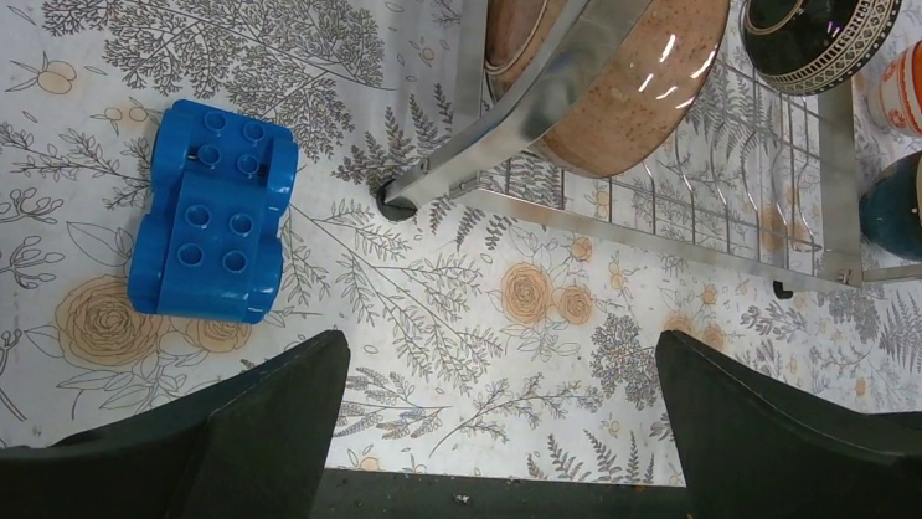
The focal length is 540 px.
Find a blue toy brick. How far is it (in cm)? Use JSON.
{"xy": [209, 256], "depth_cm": 21.5}
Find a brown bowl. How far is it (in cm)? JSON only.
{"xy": [624, 117], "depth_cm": 22.2}
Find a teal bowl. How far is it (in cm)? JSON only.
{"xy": [910, 204], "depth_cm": 53.4}
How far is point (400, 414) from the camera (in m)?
0.290
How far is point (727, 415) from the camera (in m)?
0.102
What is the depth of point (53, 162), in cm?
22.1
